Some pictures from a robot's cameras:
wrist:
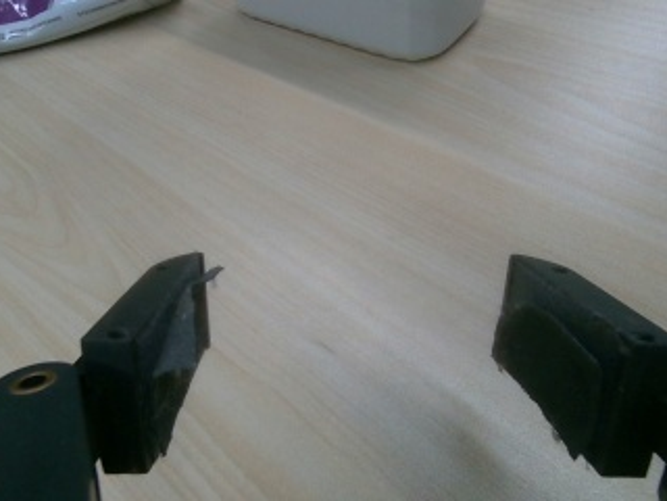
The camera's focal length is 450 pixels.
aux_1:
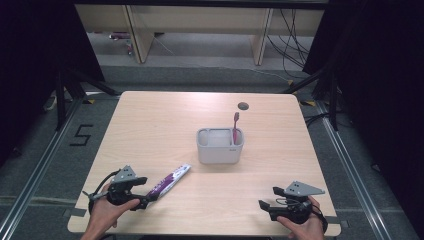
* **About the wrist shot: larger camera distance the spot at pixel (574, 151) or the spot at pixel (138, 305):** The spot at pixel (574, 151)
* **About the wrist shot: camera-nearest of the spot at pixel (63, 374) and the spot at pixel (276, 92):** The spot at pixel (63, 374)
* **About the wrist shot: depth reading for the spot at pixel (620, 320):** 0.072 m
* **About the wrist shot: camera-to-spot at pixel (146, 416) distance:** 0.067 m
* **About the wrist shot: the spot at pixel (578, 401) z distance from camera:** 0.075 m
